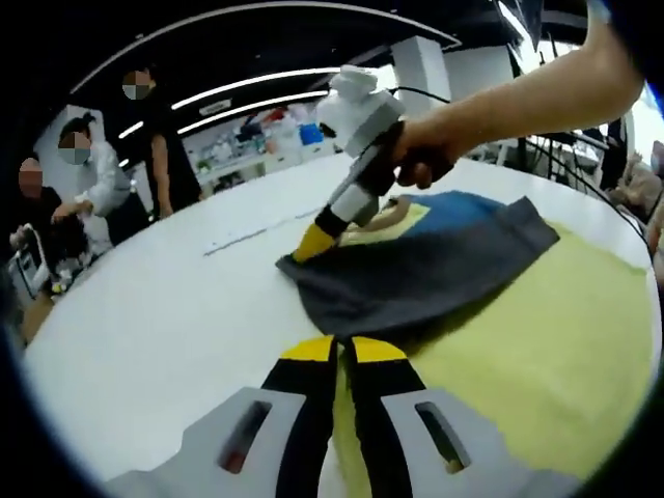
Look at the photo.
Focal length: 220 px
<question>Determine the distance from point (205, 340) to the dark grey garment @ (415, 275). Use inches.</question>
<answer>8.1 in.</answer>
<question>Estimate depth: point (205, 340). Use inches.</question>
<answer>6.5 in.</answer>
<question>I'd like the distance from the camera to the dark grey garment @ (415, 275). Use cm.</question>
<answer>19.0 cm.</answer>
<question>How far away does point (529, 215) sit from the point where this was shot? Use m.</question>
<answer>0.217 m.</answer>
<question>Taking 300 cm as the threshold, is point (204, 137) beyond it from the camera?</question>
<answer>Yes.</answer>
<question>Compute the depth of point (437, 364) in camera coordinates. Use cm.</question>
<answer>11.7 cm.</answer>
